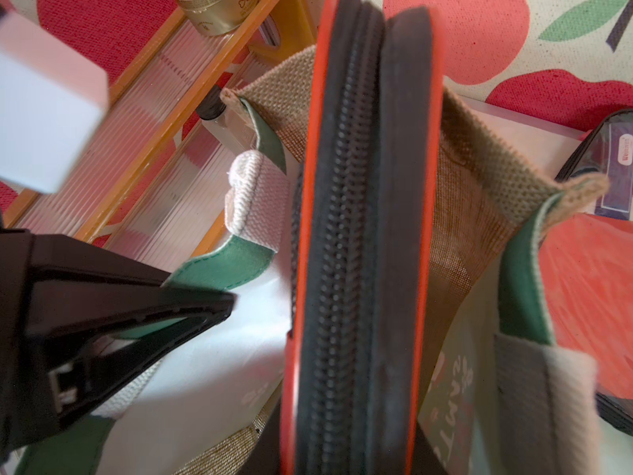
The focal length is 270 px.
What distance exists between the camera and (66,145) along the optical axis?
0.071 meters

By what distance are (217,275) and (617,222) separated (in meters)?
0.368

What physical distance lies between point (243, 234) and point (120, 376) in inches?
3.24

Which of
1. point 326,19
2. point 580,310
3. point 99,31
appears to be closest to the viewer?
point 326,19

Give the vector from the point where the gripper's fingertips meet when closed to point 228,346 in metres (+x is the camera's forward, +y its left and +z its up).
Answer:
(0.075, 0.062, -0.015)

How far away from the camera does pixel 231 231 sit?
11.5 centimetres

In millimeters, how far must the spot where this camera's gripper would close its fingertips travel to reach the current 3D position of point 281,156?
99

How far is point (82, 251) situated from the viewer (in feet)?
0.363

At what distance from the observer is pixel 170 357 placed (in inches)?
5.88

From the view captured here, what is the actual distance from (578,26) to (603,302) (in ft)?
0.854

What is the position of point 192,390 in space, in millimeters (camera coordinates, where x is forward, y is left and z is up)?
(173, 76, -88)

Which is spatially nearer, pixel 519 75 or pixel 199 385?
pixel 199 385

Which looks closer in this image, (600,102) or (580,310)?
(580,310)

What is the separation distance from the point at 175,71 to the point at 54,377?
13.91 inches

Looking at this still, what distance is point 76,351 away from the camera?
0.103 meters

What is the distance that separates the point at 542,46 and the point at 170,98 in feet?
1.439

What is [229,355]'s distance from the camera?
0.577 feet

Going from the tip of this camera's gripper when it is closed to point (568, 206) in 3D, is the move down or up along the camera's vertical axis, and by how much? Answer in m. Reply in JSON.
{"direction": "up", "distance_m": 0.056}

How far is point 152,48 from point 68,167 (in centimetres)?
39.6

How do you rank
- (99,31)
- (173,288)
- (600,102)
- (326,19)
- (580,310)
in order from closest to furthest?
(326,19) → (173,288) → (580,310) → (600,102) → (99,31)

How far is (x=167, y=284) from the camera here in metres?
0.124

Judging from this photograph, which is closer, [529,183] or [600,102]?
[529,183]

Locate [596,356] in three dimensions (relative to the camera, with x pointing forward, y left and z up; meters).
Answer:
(0.222, -0.251, -0.099)

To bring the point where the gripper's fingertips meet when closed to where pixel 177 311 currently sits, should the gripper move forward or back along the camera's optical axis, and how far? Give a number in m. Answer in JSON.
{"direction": "forward", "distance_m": 0.029}

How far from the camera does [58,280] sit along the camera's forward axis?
100 mm

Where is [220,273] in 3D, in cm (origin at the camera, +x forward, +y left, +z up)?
(13.1, 4.5, -1.6)

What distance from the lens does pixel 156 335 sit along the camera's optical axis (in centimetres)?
13.6
